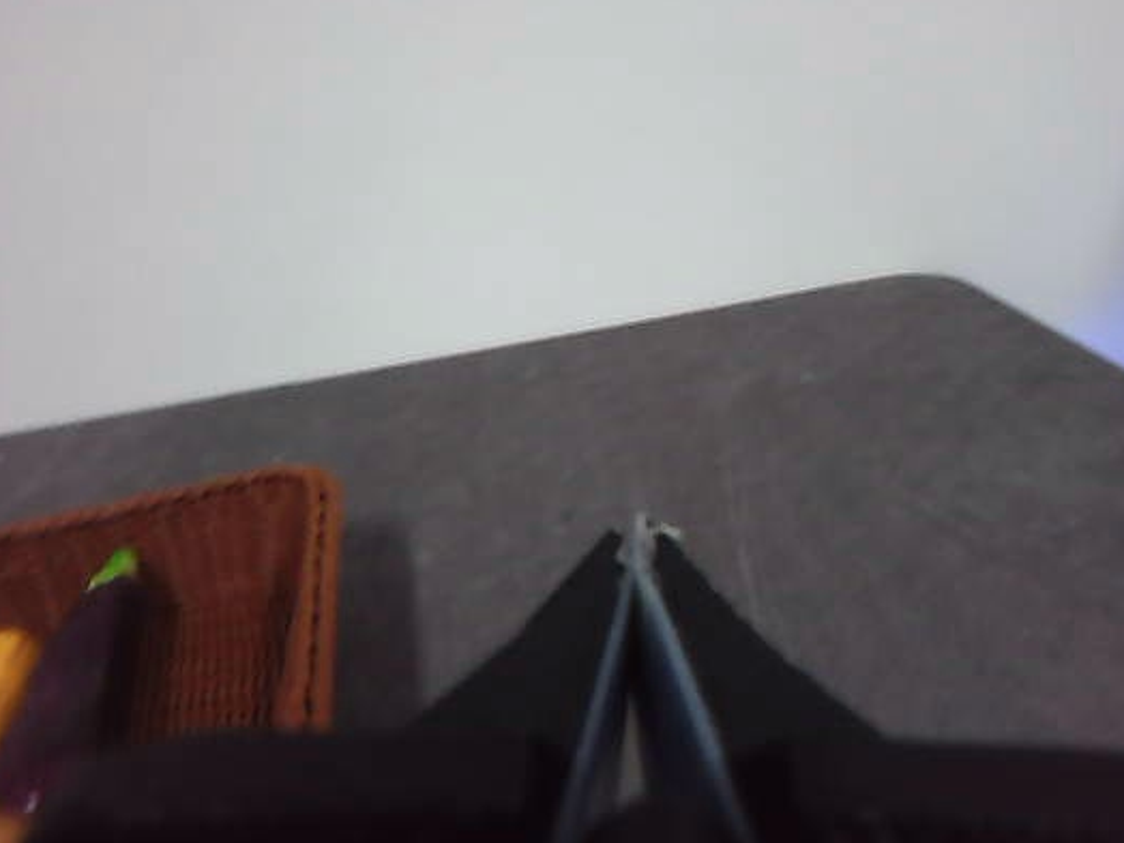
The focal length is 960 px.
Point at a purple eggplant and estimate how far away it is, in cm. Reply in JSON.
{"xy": [74, 711], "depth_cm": 35.3}
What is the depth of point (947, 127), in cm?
76.1
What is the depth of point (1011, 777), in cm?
5.6
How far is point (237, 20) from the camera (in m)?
0.63
